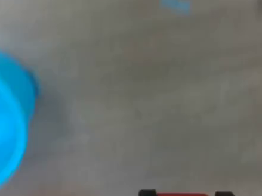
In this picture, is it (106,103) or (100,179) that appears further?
(100,179)

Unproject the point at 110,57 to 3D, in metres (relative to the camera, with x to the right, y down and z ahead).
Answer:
(-0.016, -0.032, 0.282)

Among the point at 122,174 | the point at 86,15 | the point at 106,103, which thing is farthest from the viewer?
the point at 122,174

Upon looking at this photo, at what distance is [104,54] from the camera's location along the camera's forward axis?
0.281m

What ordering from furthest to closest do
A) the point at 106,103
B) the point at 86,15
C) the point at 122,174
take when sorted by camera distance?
the point at 122,174 → the point at 106,103 → the point at 86,15

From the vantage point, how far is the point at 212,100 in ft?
0.985

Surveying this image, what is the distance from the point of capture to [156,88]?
294 mm

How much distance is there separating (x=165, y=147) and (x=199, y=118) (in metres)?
0.038

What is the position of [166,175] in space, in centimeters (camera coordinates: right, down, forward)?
(3.1, 6.7, 32.2)

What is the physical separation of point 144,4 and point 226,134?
0.422ft

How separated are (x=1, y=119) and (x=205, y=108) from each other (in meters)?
0.165

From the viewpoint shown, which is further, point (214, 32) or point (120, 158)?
point (120, 158)

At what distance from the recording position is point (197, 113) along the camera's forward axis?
0.303 m

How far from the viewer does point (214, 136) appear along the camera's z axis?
31.1cm

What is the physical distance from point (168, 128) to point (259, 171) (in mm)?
90

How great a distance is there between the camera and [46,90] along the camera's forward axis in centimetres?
28.8

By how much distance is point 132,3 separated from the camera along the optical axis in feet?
0.883

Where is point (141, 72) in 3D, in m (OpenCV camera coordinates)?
(0.009, -0.020, 0.288)

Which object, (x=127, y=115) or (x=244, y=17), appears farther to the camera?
(x=127, y=115)

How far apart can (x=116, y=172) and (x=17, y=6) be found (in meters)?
0.159

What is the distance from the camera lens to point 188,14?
0.275 meters

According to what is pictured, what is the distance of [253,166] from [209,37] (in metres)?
0.122

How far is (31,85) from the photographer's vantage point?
272 mm
